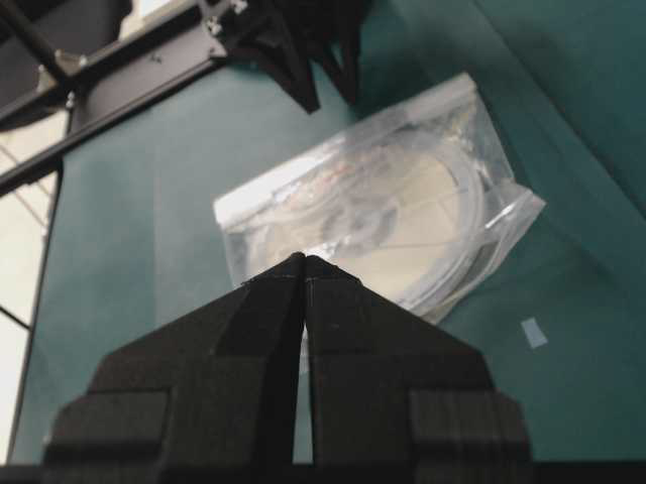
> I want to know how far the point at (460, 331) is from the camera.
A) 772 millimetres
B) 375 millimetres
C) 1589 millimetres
B) 375 millimetres
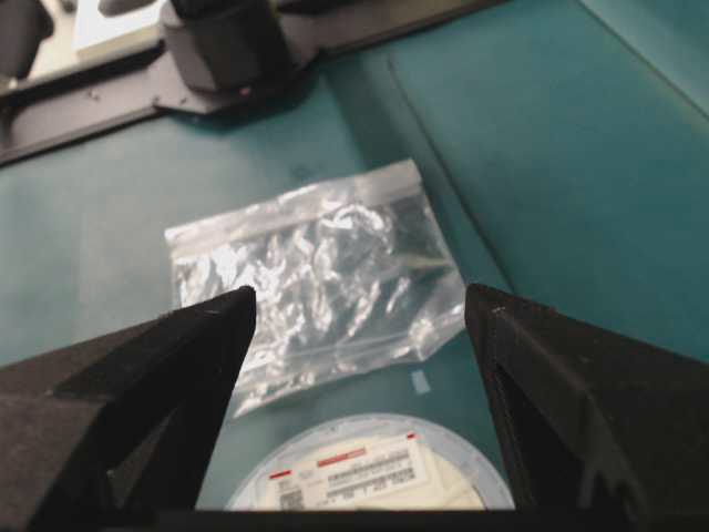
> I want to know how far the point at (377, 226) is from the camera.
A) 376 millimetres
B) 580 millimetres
B) 580 millimetres
